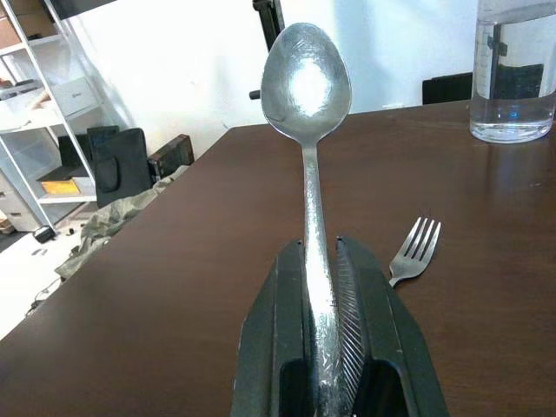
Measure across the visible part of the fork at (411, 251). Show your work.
Real size ≈ 2.2 cm
Edges: (402, 246), (428, 262)
Size in the image = sqrt((428 - 402)^2 + (262 - 246)^2) = 31 px
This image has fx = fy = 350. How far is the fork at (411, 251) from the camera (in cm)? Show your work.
Distance = focal length * real size / size in the image = 350 * 2.2 / 31 = 24.8 cm
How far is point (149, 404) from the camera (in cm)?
19.8
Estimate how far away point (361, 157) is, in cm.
40.1
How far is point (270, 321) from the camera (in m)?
0.074
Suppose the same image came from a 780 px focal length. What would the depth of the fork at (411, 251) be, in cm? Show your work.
Distance = focal length * real size / size in the image = 780 * 2.2 / 31 = 55.4 cm
